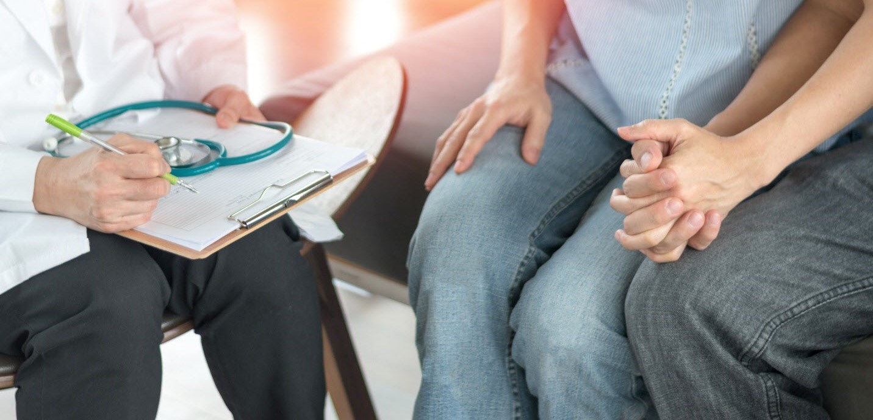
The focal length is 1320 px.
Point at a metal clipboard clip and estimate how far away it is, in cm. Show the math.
Pixel: (283, 199)
Endpoints: (237, 222), (331, 174)
Apparent size = sqrt((331 - 237)^2 + (222 - 174)^2) = 106 px
Physical size ≈ 10.0 cm
Depth = focal length * physical size / apparent size = 1320 * 10.0 / 106 = 124.5 cm
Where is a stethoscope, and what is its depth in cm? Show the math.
Pixel: (179, 146)
Endpoints: (46, 139), (287, 144)
Apparent size = sqrt((287 - 46)^2 + (144 - 139)^2) = 241 px
Physical size ≈ 24.8 cm
Depth = focal length * physical size / apparent size = 1320 * 24.8 / 241 = 135.8 cm
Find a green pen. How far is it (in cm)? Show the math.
Pixel: (103, 145)
Endpoints: (46, 117), (197, 192)
Apparent size = sqrt((197 - 46)^2 + (192 - 117)^2) = 169 px
Physical size ≈ 16.1 cm
Depth = focal length * physical size / apparent size = 1320 * 16.1 / 169 = 125.8 cm
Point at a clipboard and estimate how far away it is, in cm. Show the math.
Pixel: (257, 215)
Endpoints: (121, 235), (374, 160)
Apparent size = sqrt((374 - 121)^2 + (235 - 160)^2) = 264 px
Physical size ≈ 24.7 cm
Depth = focal length * physical size / apparent size = 1320 * 24.7 / 264 = 123.5 cm
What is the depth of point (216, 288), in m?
1.365
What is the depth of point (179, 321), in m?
1.374
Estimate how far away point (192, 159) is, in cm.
134.3
